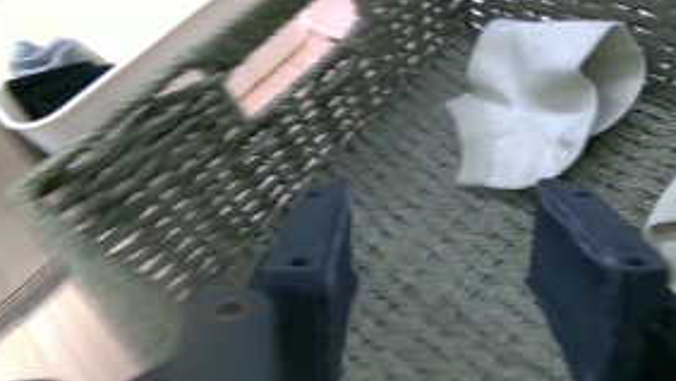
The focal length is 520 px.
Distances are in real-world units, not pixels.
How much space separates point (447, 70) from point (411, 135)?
55mm

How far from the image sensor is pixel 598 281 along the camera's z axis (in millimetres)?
73

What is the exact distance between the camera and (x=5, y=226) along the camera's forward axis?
365 mm

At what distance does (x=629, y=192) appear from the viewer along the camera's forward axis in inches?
9.53

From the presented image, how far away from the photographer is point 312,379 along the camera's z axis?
0.258 feet

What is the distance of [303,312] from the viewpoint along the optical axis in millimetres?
75

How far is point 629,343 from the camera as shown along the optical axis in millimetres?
72

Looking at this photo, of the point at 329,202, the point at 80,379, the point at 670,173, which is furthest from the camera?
the point at 80,379

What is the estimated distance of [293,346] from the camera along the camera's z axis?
0.08 meters

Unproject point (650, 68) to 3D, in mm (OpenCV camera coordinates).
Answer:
(169, -66, 263)

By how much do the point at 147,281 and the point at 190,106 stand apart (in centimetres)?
8.6

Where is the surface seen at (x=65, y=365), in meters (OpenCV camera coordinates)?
(-0.142, 0.092, 0.290)

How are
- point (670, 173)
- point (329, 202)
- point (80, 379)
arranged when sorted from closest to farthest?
point (329, 202), point (670, 173), point (80, 379)

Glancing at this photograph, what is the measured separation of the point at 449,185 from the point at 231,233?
0.383 ft

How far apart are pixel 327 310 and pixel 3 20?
0.52 m

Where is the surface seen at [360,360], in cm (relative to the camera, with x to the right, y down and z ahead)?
(1.1, 7.7, 23.6)

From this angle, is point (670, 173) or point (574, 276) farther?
point (670, 173)

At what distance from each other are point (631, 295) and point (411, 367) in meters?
0.17

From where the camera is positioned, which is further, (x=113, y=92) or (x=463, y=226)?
(x=113, y=92)

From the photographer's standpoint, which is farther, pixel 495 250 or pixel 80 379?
pixel 80 379

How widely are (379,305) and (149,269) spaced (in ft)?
0.35

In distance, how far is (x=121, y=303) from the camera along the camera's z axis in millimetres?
152

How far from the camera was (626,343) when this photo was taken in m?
0.07
